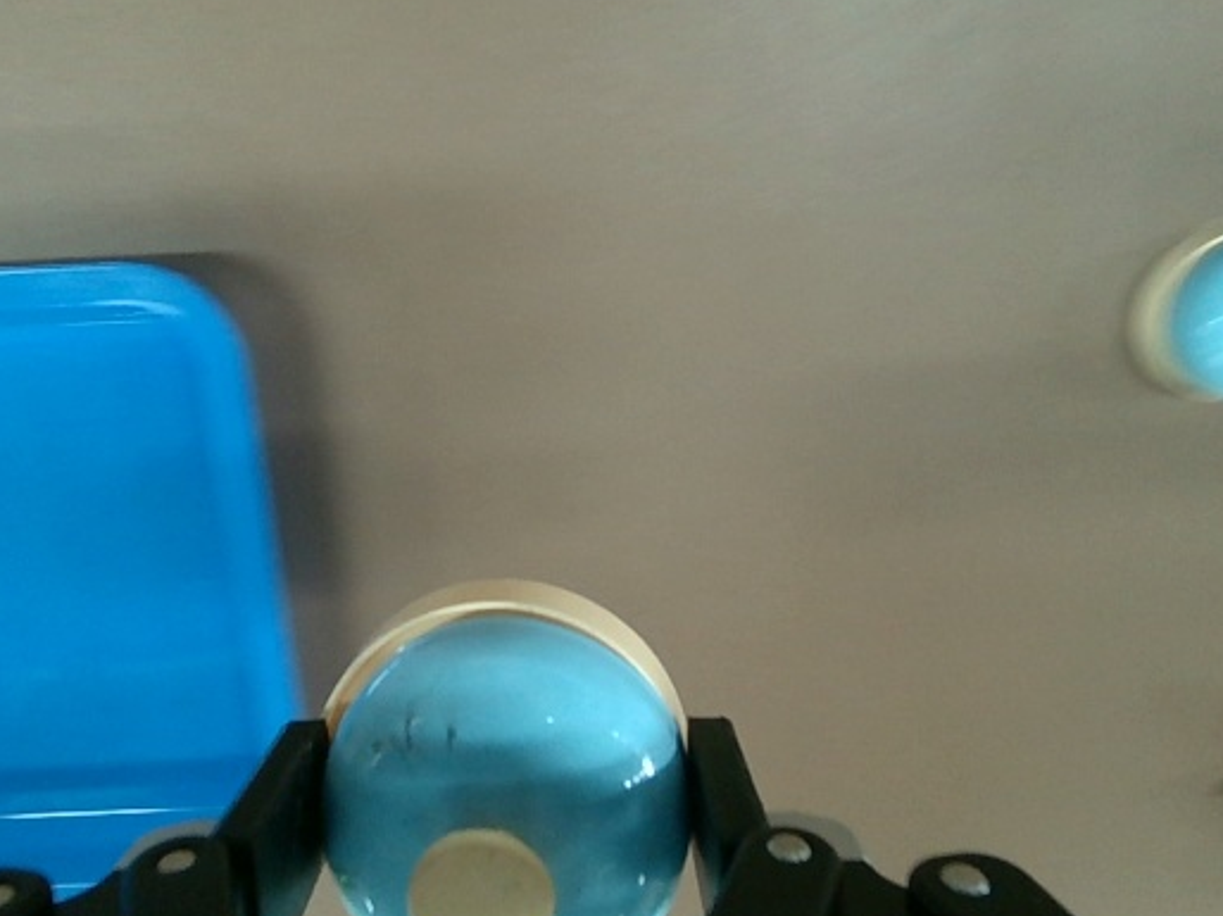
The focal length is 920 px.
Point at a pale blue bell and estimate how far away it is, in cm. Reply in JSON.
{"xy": [505, 781], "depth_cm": 12.6}
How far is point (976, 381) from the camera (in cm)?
34.6
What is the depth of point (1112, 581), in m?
0.37
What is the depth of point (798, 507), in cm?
36.0
